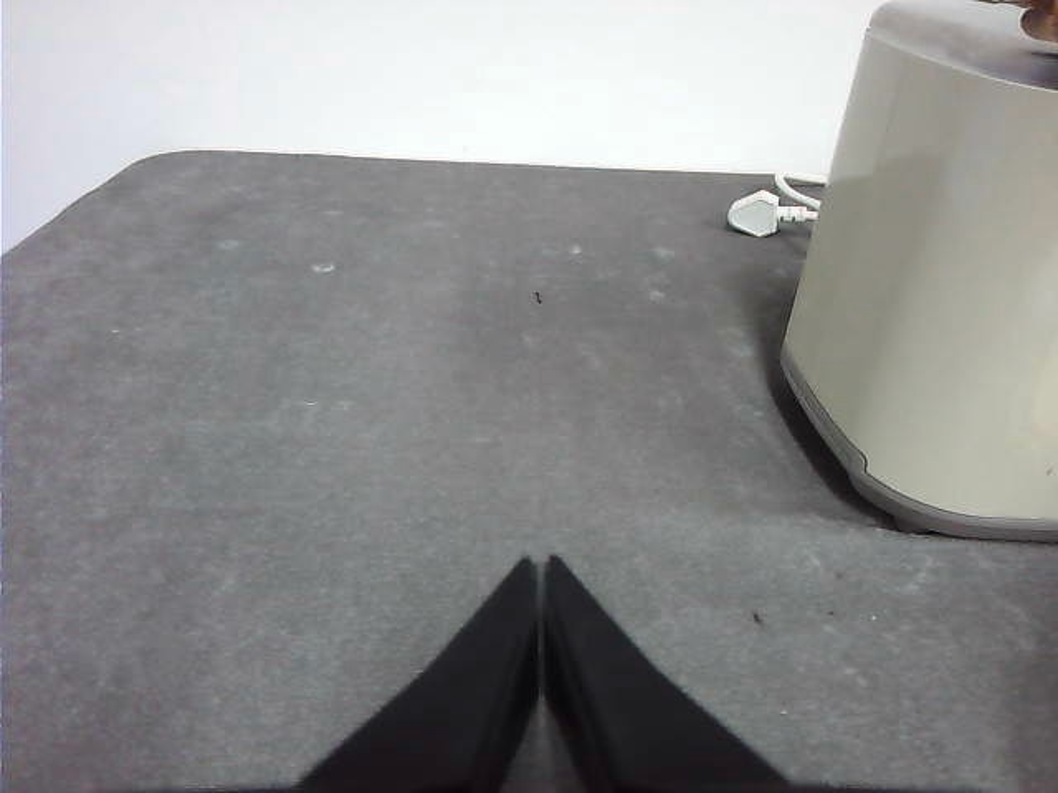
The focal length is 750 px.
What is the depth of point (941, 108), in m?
0.247
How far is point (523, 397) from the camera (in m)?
0.382
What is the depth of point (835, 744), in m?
0.231
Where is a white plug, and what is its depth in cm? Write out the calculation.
Location: (757, 213)
Opposite edges: (763, 190), (777, 228)
Size in the image = sqrt((777 - 763)^2 + (228 - 190)^2) = 40 px
Real size: about 3.2 cm
Depth = focal length * real size / size in the image = 750 * 3.2 / 40 = 60.0 cm
